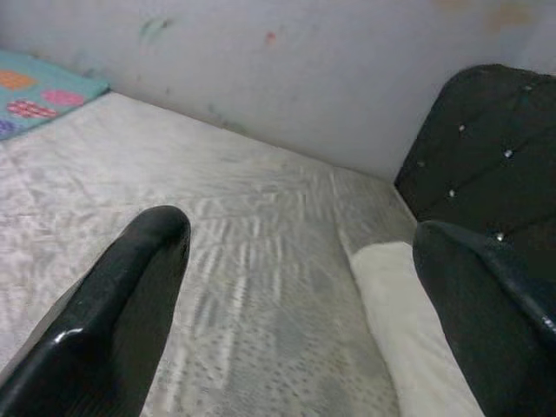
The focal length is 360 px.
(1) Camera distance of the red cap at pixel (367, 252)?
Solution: I can't answer that: there isn't a red cap in the photo.
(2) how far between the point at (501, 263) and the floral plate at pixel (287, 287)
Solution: There isn't a floral plate in this view.
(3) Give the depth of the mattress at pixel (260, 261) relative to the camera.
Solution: around 75.6 cm
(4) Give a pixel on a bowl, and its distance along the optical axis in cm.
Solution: The camera can't see the bowl from here.
